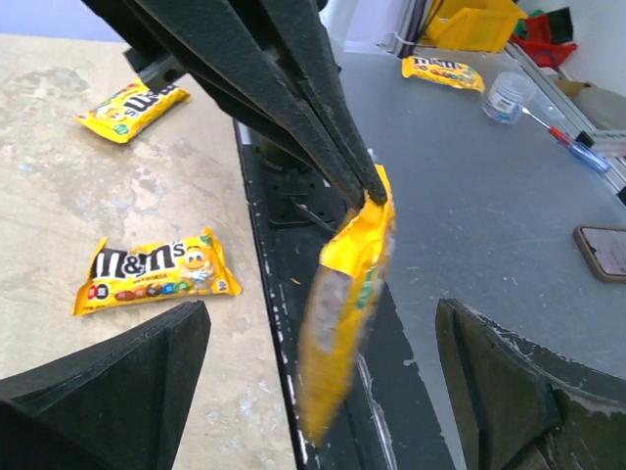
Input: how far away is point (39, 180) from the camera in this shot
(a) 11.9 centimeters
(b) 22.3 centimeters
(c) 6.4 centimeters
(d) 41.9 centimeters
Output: (d) 41.9 centimeters
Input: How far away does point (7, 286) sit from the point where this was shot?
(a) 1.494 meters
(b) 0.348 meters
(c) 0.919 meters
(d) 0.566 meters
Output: (b) 0.348 meters
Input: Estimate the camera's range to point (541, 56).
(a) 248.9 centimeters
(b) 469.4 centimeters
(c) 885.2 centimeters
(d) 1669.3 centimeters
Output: (a) 248.9 centimeters
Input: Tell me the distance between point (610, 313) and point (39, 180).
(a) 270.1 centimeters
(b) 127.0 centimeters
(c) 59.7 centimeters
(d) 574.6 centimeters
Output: (c) 59.7 centimeters
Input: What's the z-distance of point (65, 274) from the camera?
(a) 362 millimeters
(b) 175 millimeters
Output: (a) 362 millimeters
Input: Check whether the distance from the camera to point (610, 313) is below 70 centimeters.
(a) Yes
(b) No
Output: (a) Yes
